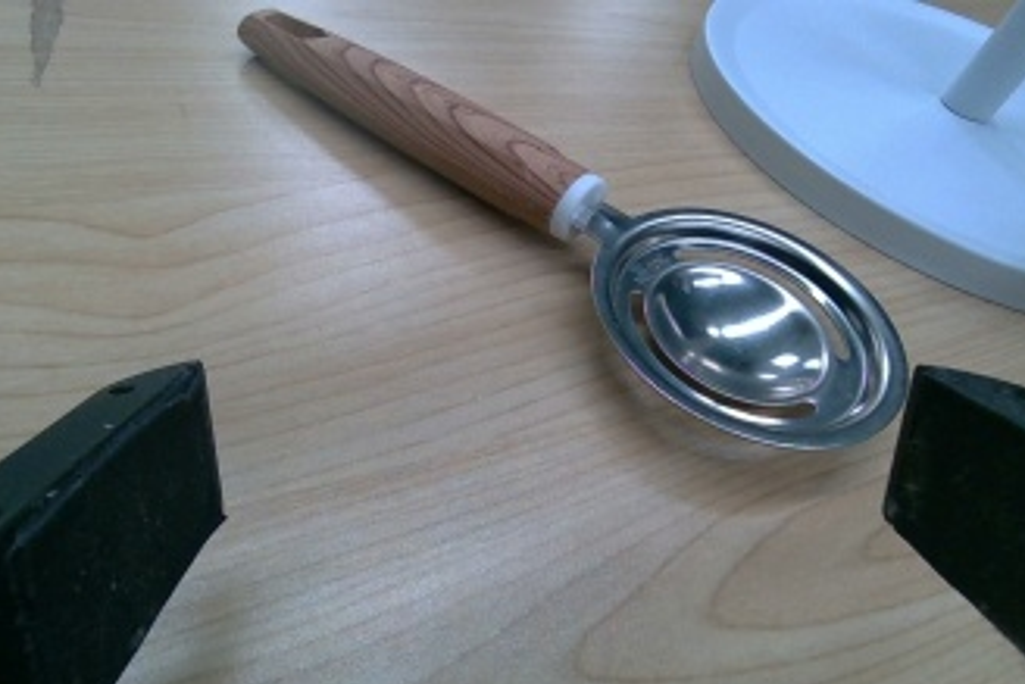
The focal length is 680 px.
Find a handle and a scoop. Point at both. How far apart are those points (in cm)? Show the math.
Handle: pixel (439, 126), depth ≈ 17.1 cm
Scoop: pixel (751, 329), depth ≈ 15.3 cm
Difference across the image ≈ 8.9 cm
Depth difference = 17.1 − 15.3 = 1.8 cm
Total distance = √(difference across the image² + depth difference²) = √(8.9² + 1.8²) = 9.1 cm
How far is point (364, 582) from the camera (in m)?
0.112
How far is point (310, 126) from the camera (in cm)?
18.8
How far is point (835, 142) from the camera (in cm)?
21.7
